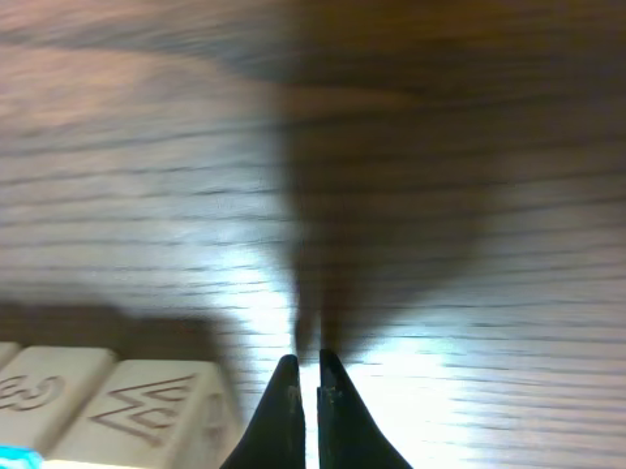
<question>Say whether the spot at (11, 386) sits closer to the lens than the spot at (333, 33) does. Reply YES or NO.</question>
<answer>NO</answer>
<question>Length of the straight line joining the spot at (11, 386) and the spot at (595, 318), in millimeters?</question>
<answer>Looks like 134 mm.</answer>
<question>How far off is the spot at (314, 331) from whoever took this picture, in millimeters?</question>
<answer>Depth: 97 mm.</answer>
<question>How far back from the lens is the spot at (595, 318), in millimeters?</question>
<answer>The spot at (595, 318) sits about 84 mm away.</answer>
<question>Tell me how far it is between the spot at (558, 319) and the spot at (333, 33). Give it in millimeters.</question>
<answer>About 69 mm apart.</answer>
